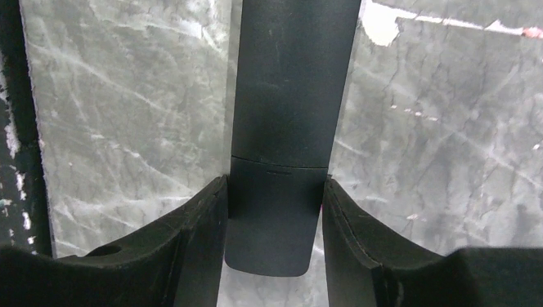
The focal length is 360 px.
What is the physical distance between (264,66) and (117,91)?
6.0cm

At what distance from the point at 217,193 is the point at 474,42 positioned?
10.9cm

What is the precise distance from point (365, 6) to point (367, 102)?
0.04 meters

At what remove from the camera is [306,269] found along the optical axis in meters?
0.16

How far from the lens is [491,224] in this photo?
159mm

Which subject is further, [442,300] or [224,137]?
[224,137]

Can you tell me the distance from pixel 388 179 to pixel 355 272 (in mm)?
85

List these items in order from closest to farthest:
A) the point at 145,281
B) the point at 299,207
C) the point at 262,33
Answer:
the point at 145,281, the point at 262,33, the point at 299,207

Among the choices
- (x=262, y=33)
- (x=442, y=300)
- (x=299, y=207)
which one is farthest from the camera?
(x=299, y=207)

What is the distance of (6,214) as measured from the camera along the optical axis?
0.17 m

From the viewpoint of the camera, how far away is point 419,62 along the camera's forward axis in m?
0.13

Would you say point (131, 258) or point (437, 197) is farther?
point (437, 197)

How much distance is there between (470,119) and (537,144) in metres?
0.03

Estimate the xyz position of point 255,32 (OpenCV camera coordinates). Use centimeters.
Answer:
(-0.5, -4.1, 12.0)

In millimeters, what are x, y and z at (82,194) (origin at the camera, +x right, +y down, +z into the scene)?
(-83, 18, 160)

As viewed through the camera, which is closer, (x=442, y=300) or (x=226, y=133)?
(x=442, y=300)

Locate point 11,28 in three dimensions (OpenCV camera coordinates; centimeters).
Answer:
(-9.4, -4.6, 13.1)

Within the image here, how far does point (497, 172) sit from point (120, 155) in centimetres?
16.0

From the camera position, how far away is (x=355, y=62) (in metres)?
0.13

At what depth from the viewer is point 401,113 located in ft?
0.45

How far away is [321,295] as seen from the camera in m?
0.18

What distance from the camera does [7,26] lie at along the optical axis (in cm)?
13.1

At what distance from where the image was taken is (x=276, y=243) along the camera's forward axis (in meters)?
0.15
